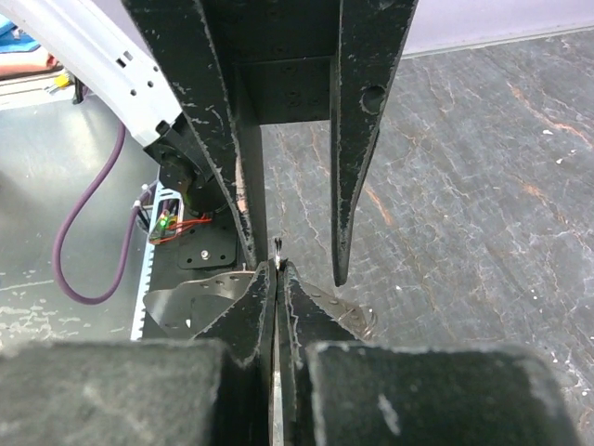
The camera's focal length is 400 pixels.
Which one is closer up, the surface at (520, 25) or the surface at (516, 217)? The surface at (516, 217).
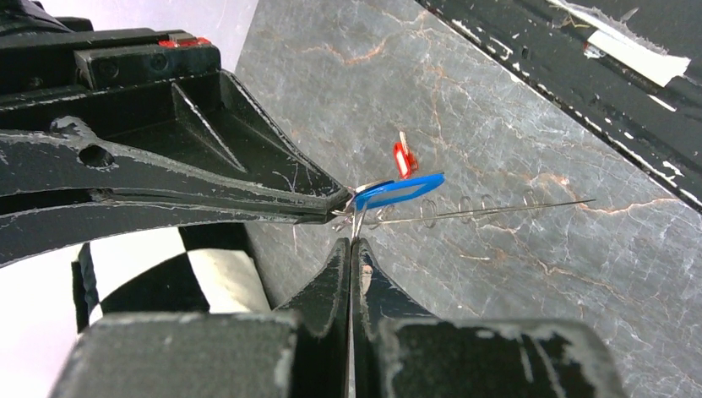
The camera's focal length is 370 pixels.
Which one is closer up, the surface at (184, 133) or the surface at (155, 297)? The surface at (184, 133).
